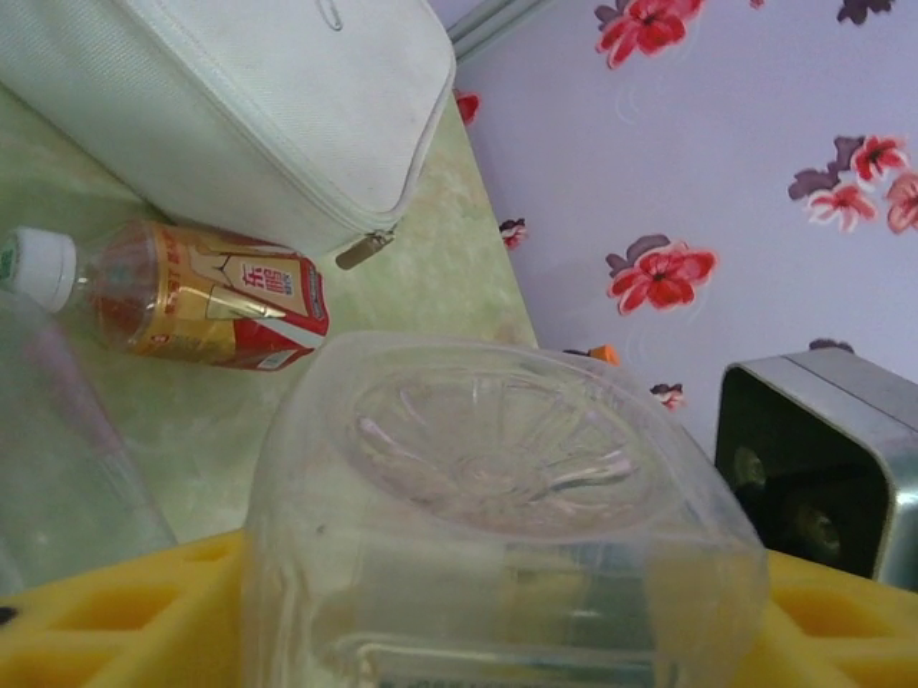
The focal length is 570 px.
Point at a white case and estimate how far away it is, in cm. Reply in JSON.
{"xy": [276, 121], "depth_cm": 25.7}
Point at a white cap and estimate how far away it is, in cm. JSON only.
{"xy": [36, 257], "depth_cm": 20.2}
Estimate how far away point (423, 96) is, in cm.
38.2
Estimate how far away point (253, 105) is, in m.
0.249
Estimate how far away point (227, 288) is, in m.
0.248
